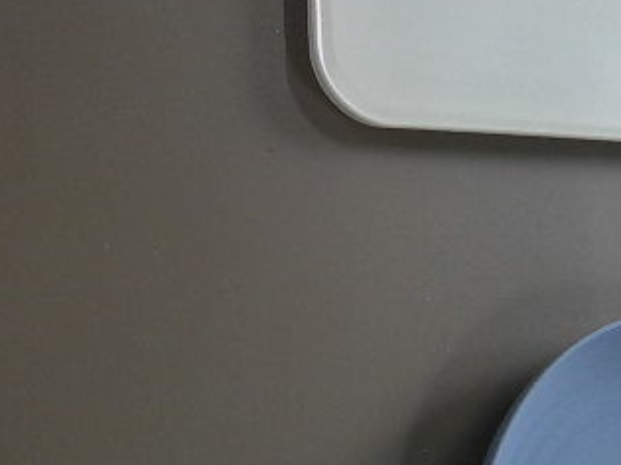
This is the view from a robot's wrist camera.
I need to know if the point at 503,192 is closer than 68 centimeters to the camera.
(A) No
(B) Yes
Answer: B
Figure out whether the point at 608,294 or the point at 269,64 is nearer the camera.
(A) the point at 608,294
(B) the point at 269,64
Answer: B
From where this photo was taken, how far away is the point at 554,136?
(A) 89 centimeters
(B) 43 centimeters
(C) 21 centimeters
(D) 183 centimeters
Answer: B
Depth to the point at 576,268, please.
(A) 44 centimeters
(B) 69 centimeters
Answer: A
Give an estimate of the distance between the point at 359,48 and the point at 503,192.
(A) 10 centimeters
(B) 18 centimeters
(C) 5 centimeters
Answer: A
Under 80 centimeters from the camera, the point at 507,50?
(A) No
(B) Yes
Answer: B
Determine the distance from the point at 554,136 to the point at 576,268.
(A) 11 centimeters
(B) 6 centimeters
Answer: B
